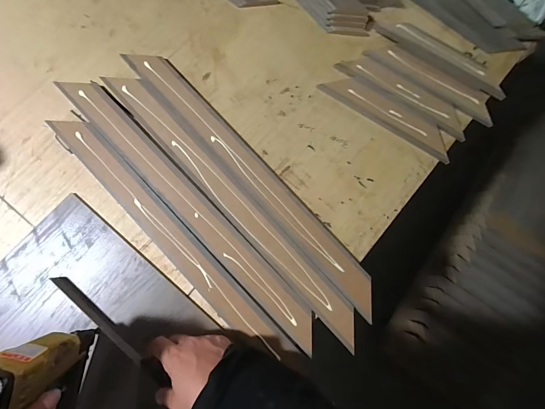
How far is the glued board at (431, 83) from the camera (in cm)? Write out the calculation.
Edges: (366, 51), (492, 124)
True size ≈ 22.6 cm
Apparent size = √((492 − 366)² + (124 − 51)²) = 146 px
Focal length ≈ 300 px
Depth = focal length × true size / apparent size = 300 × 22.6 / 146 = 46.4 cm
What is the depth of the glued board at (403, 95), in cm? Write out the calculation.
Edges: (335, 64), (464, 139)
True size ≈ 23.0 cm
Apparent size = √((464 − 335)² + (139 − 64)²) = 149 px
Depth = focal length × true size / apparent size = 300 × 23.0 / 149 = 46.3 cm
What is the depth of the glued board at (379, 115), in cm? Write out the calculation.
Edges: (318, 84), (448, 161)
True size ≈ 23.4 cm
Apparent size = √((448 − 318)² + (161 − 84)²) = 151 px
Depth = focal length × true size / apparent size = 300 × 23.4 / 151 = 46.5 cm
